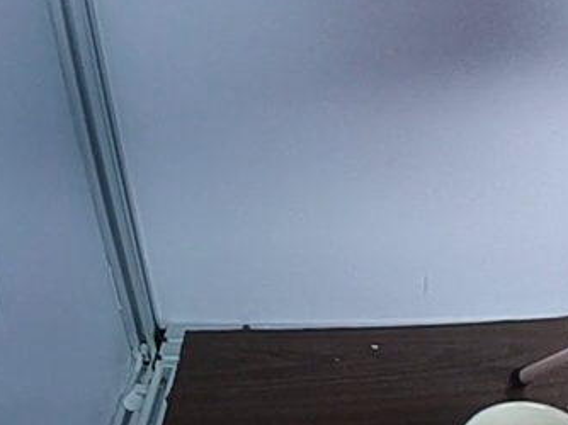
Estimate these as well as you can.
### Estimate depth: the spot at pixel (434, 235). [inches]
22.4

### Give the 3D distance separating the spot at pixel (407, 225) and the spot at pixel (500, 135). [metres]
0.129

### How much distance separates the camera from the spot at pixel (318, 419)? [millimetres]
487

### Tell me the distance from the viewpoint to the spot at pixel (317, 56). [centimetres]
49.8

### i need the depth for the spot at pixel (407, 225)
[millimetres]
566

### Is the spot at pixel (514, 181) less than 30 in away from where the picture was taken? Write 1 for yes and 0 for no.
1

